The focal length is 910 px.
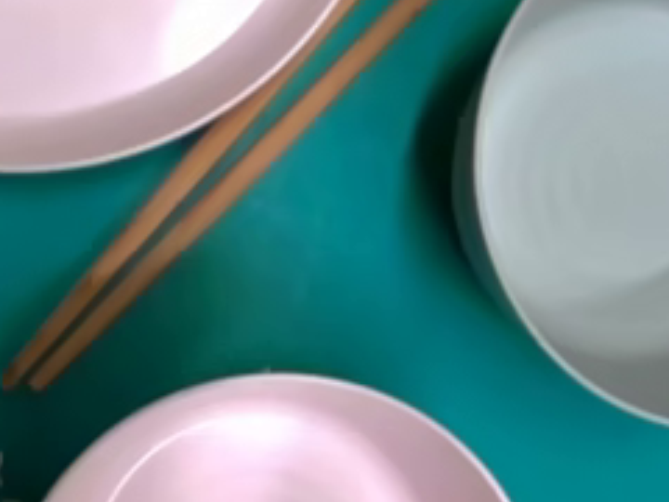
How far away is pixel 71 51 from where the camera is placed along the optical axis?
0.223 meters

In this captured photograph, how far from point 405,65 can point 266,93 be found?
4.0 centimetres

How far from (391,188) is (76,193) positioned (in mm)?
83

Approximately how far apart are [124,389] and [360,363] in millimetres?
64

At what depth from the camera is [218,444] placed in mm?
227

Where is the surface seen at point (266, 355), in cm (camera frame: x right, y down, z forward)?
(-1.9, 2.8, 24.1)

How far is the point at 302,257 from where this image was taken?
0.243 m

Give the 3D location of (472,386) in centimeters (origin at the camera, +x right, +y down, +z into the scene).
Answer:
(3.6, 3.7, 25.3)

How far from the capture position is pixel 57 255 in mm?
229

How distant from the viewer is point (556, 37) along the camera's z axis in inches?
9.84

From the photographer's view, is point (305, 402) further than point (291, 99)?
No

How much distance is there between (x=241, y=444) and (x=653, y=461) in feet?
0.384

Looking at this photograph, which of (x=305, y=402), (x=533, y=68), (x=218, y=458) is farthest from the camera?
(x=533, y=68)

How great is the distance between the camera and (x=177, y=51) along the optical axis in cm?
22.9

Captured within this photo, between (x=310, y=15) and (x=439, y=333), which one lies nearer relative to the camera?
(x=310, y=15)

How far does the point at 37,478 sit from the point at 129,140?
0.301 feet

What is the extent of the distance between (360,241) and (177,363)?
0.193 ft

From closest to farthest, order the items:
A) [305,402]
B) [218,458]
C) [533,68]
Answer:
1. [305,402]
2. [218,458]
3. [533,68]

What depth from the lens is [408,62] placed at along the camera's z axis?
0.822 feet

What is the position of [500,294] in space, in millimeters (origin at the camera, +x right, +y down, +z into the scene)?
(37, 10, 216)

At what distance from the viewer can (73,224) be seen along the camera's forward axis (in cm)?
23.0

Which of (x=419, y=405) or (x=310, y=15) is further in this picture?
(x=419, y=405)

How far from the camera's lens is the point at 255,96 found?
235 millimetres
